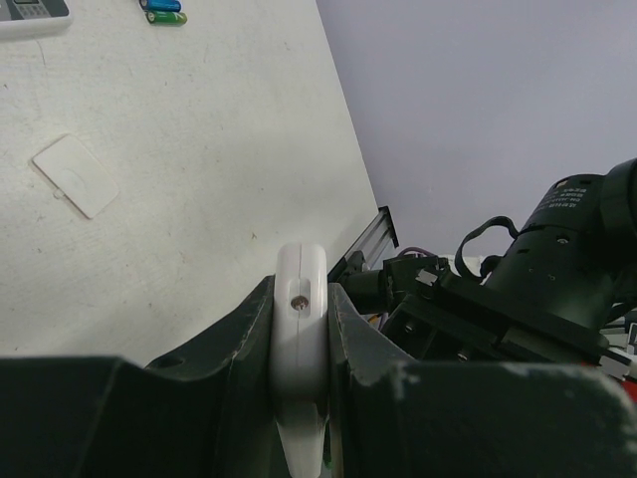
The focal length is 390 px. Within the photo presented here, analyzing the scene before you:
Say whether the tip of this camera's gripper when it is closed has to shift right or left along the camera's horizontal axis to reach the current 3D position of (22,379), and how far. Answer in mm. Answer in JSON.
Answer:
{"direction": "left", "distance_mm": 20}

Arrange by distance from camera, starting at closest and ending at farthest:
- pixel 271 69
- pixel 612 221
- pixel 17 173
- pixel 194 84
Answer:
1. pixel 612 221
2. pixel 17 173
3. pixel 194 84
4. pixel 271 69

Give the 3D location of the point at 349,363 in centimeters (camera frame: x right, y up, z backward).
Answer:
(0.6, -2.2, -7.2)

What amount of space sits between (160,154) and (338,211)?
34.7 centimetres

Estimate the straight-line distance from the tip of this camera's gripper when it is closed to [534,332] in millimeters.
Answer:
102

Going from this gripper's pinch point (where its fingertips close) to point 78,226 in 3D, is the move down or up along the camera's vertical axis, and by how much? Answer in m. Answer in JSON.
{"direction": "up", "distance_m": 0.028}

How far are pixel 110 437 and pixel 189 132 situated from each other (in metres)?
0.355

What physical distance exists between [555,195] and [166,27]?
349 millimetres

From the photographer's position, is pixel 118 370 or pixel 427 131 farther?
pixel 427 131

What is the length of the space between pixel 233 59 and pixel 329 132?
0.791ft

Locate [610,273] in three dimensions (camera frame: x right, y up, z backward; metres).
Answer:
(0.146, -0.015, -0.192)

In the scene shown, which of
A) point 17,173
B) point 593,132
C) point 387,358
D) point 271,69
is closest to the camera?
point 387,358

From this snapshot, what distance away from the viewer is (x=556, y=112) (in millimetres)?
643

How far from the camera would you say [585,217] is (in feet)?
0.660

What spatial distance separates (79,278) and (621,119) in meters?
0.764

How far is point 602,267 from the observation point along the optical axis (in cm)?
19.0

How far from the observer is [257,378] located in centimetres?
9.5

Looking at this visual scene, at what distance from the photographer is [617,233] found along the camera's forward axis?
183mm

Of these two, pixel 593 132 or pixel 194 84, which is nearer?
pixel 194 84

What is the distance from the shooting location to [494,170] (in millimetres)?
715

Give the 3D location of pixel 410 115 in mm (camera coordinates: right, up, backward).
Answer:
(177, 242, -734)

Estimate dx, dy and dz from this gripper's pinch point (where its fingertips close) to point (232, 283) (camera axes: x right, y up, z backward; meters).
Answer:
(-0.075, -0.021, -0.226)

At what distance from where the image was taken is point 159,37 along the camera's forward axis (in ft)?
1.132

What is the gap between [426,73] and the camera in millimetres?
697

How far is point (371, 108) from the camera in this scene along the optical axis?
0.756 metres

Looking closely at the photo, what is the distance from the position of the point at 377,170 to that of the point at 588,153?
36.4 centimetres

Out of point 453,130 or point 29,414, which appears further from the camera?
point 453,130
